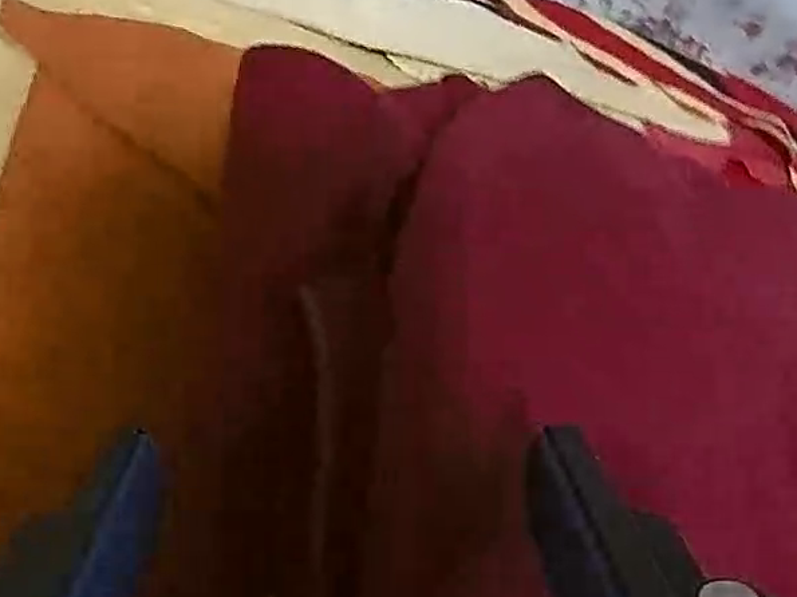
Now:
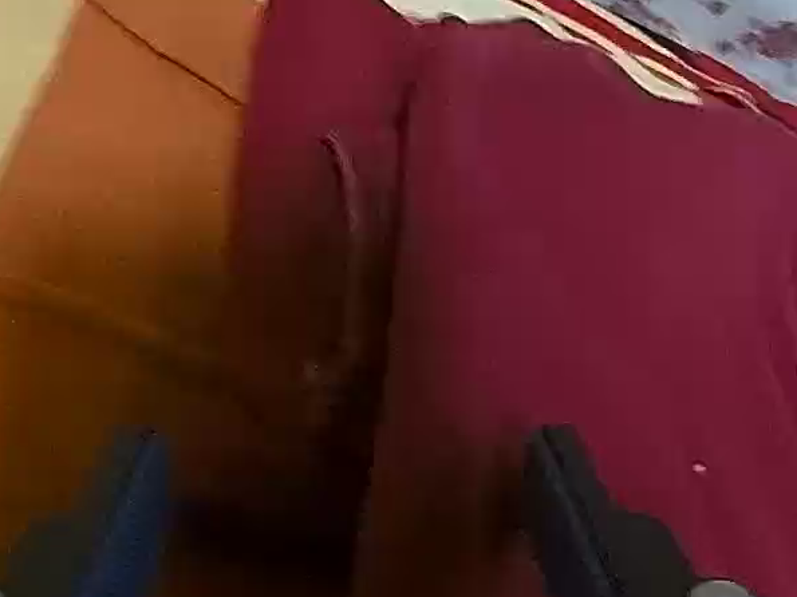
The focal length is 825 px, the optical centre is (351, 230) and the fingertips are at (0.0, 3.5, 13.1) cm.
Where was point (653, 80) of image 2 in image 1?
[679, 117]
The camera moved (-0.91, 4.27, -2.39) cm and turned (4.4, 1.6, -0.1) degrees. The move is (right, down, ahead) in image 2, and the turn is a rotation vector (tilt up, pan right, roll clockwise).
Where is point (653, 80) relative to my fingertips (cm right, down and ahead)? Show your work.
Same point in image 1: (679, 117)
Lens distortion: large, but it has little effect on this depth
With the camera's turn undone = (679, 117) rotated by (-4.4, -1.6, 0.1) degrees = (650, 182)
Parallax in y = 182 - 80 = 102 px
Pixels from centre = 182 - 230 = -48 px
Depth = (focal length * move down - pixels from centre * move ahead) / parallax = (825 * 4.27 - (-48) * (-2.39)) / 102 = (3522.75 - 114.72) / 102 = 3408.03 / 102 = 33.4 cm
Right of the camera: about 12.9 cm
Down from the camera: about -6.4 cm
From the fingertips = (right, down, depth) - fingertips = (12.9, -6.4, 33.4) - (0.0, 3.5, 13.1) = (12.9, -9.9, 20.3) cm
Between the fingers? no
